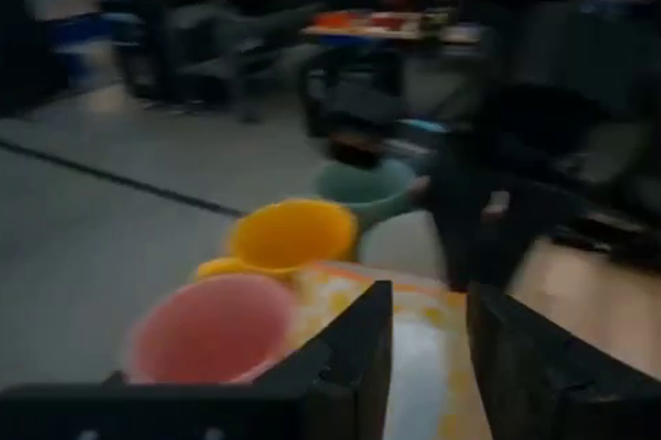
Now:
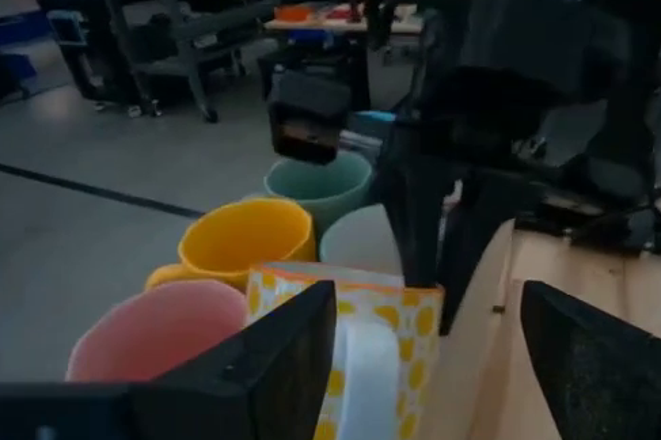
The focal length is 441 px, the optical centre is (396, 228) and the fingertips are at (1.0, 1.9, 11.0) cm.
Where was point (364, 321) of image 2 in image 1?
[412, 321]
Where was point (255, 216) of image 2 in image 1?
[302, 217]
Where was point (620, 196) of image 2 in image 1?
out of view
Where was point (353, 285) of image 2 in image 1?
[401, 287]
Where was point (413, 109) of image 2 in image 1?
[465, 123]
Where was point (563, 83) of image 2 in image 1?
[612, 100]
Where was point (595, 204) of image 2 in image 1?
[635, 222]
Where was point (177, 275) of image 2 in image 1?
[226, 268]
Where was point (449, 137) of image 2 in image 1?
[496, 149]
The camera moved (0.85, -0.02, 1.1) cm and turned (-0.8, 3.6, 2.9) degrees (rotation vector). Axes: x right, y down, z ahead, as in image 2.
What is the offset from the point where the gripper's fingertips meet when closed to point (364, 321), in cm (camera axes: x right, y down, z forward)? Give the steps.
Same point in image 1: (412, 321)
Lens distortion: small
Without the rotation = (412, 321) rotated by (0.8, -3.6, -2.9) degrees = (389, 314)
Shift in x = 389 - 364 = 25 px
Pixels from centre = 389 - 396 = -7 px
Depth = (focal length * move right - pixels from centre * move ahead) / shift = (441 * 0.85 - (-7) * 1.1) / 25 = (374.85 - (-7.7)) / 25 = 382.55 / 25 = 15.3 cm
Right of the camera = (x - centre x) * depth / focal length = (364 - 396) * 15.3 / 441 = -1.1 cm
Down from the camera = (y - centre y) * depth / focal length = (321 - 228) * 15.3 / 441 = 3.2 cm
Offset = (right, down, depth) - fingertips = (-1.1, 3.2, 15.3) - (1.0, 1.9, 11.0) = (-2.1, 1.3, 4.3) cm
Would the fingertips close on that exact spot? no
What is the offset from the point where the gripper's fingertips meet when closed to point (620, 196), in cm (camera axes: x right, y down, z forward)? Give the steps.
Same point in image 1: out of view, so can't triangulate
Depth ~ 21.9 cm
Right of the camera = (x - centre x) * depth / focal length = (620 - 396) * 21.9 / 441 = 11.1 cm
Down from the camera = (y - centre y) * depth / focal length = (196 - 228) * 21.9 / 441 = -1.6 cm
Offset = (right, down, depth) - fingertips = (11.1, -1.6, 21.9) - (1.0, 1.9, 11.0) = (10.1, -3.5, 10.9) cm
Would the fingertips close on that exact spot? no
